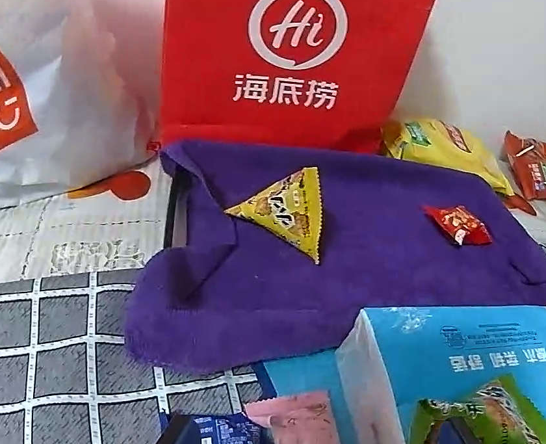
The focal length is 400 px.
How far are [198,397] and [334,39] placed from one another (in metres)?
0.306

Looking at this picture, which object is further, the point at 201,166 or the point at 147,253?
the point at 201,166

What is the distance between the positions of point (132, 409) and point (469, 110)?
1.900 feet

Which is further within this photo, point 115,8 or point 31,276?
point 115,8

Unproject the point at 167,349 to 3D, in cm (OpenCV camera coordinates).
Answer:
(-6.1, 6.9, 21.1)

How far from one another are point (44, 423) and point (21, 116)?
23.3cm

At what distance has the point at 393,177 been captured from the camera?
1.318 feet

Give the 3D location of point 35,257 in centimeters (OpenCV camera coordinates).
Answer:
(-19.0, 1.7, 27.9)

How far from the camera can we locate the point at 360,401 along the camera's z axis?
0.658ft

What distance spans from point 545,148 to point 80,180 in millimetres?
644

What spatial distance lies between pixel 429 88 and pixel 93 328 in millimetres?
506

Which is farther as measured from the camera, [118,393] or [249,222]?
[249,222]

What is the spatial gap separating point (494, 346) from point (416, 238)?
164mm

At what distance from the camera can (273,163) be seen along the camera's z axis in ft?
1.247

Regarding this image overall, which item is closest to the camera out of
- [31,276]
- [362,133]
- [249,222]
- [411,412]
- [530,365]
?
[411,412]

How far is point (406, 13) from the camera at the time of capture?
0.314 m

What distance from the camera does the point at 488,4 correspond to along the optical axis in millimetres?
439

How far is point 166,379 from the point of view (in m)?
0.214

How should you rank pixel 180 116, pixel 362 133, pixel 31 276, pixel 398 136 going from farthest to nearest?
pixel 398 136
pixel 362 133
pixel 180 116
pixel 31 276

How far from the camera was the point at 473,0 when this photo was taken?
0.435 metres

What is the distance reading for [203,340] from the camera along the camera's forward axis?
0.209 meters

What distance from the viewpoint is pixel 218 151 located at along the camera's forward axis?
368 mm

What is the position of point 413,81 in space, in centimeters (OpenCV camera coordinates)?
(18.2, -20.2, 50.6)
